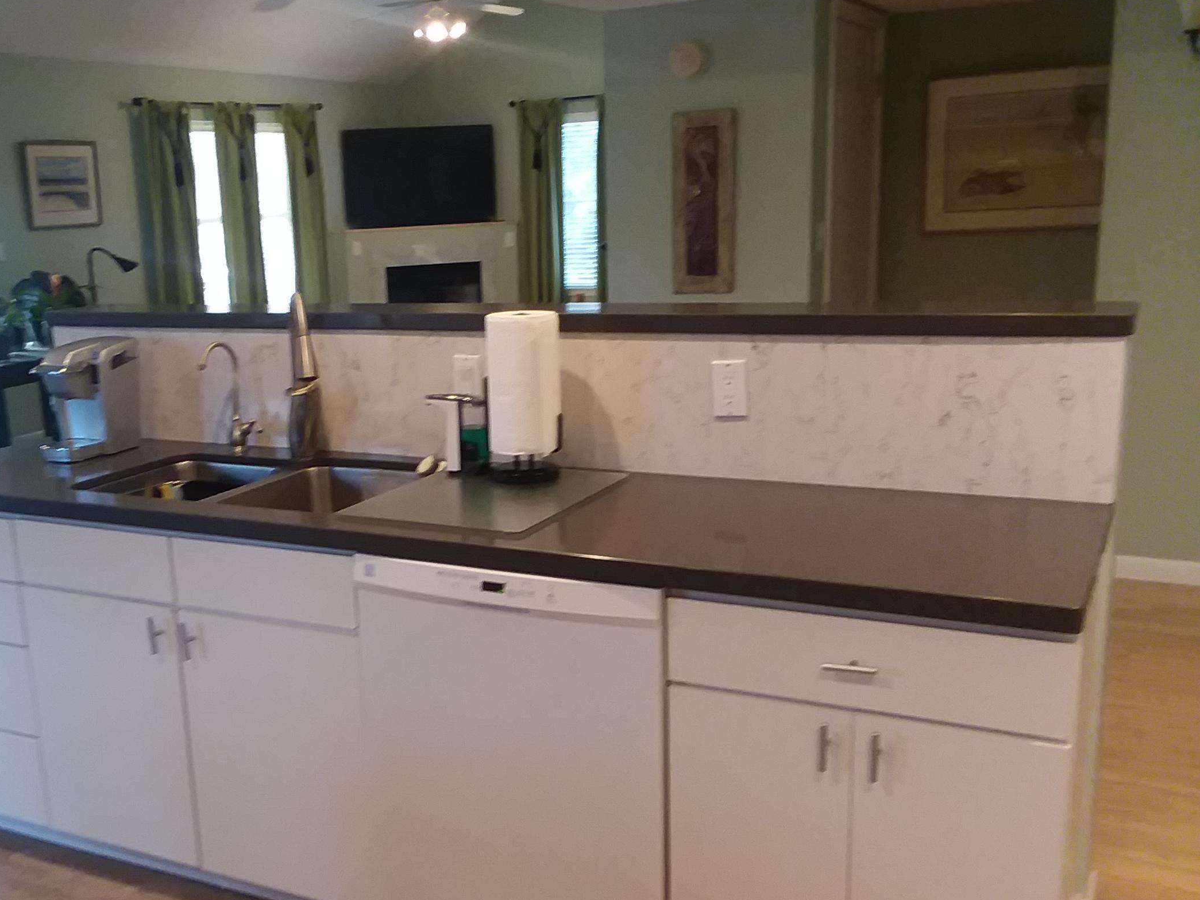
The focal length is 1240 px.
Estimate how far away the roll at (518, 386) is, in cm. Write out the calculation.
Endpoints: (521, 310), (526, 456)
Real span ≈ 31.3 cm
Span in pixels = √((526 − 521)² + (456 − 310)²) = 146 px
Depth = focal length × real span ÷ span in pixels = 1240 × 31.3 ÷ 146 = 265.8 cm
